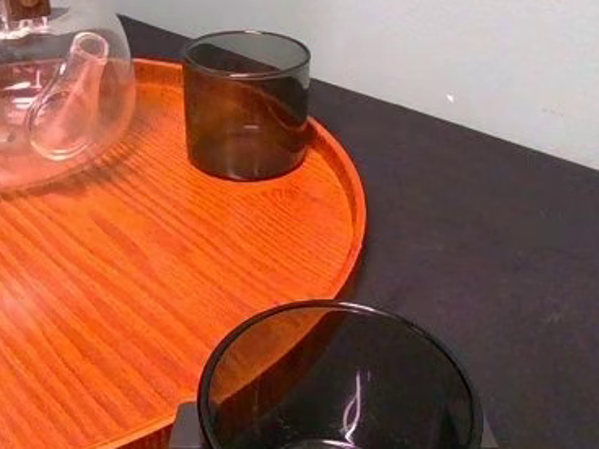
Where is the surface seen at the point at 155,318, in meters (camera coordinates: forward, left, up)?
(0.248, 0.056, -0.036)

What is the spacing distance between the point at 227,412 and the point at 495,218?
19.9 centimetres

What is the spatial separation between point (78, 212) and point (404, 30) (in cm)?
25.1

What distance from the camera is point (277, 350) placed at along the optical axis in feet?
0.596

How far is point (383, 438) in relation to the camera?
0.610ft

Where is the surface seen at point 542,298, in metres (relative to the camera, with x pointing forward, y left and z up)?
(0.273, -0.104, -0.032)

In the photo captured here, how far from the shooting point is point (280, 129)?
328mm

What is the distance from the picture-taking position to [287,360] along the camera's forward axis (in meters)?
0.184

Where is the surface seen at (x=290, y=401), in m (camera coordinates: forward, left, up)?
(0.188, 0.003, -0.052)

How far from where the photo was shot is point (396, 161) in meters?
0.375

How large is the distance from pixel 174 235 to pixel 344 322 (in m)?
0.134

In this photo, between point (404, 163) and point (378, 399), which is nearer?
point (378, 399)

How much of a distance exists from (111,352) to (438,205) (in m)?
0.183

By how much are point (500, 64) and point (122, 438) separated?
327 millimetres

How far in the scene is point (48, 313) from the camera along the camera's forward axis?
247 mm

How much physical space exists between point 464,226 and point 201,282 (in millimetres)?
135

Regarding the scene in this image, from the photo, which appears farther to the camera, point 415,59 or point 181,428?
point 415,59

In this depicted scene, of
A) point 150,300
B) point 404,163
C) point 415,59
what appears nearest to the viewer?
point 150,300

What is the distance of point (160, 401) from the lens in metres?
0.213

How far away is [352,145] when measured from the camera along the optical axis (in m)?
0.392

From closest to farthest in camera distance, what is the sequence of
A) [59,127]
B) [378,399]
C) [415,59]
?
[378,399]
[59,127]
[415,59]

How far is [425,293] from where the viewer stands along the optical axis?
0.273 metres

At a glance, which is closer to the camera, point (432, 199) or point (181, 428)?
point (181, 428)
